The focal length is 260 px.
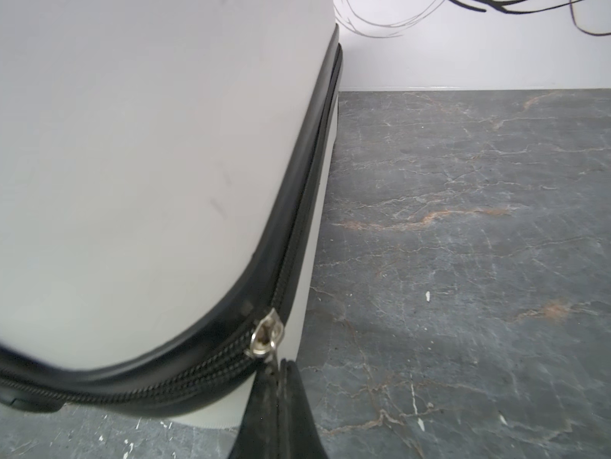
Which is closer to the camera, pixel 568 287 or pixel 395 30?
pixel 568 287

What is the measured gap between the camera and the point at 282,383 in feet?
0.26

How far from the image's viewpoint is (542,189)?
0.30 m

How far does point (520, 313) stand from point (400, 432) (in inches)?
5.04

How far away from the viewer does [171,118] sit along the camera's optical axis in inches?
2.24

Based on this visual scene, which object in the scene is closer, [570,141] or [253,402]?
[253,402]

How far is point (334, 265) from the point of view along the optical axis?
0.849 ft

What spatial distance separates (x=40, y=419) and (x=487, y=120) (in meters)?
0.59

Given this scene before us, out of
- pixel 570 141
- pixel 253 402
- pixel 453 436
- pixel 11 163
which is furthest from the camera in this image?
pixel 570 141

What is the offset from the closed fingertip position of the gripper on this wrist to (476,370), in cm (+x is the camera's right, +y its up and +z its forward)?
(12.8, -4.1, 10.0)

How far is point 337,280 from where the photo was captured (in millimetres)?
248

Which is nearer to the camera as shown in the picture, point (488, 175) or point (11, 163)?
point (11, 163)

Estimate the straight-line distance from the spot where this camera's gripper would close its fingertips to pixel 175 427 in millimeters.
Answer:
148

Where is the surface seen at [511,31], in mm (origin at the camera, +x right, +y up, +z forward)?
(287, 260, 397)

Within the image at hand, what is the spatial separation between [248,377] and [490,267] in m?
0.24

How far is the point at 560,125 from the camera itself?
0.36 metres

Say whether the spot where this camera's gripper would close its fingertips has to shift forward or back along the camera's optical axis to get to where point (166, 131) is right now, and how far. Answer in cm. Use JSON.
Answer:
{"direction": "back", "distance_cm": 3.9}

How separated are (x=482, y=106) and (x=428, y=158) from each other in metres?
0.15

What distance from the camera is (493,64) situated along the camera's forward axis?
16.80 inches

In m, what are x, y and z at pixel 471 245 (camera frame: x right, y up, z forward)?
(0.154, -0.014, 0.261)

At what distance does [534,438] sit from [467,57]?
1.517 ft

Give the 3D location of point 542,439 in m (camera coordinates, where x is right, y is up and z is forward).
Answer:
(0.139, -0.116, 0.170)

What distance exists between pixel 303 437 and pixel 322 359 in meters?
0.15

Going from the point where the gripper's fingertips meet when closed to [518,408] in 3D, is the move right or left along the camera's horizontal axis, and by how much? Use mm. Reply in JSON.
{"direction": "right", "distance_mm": 144}

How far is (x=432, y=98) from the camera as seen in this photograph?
0.45 metres

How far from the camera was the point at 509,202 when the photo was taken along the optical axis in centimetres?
29.1

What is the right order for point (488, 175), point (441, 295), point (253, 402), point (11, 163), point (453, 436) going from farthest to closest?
point (488, 175) > point (441, 295) > point (453, 436) > point (253, 402) > point (11, 163)
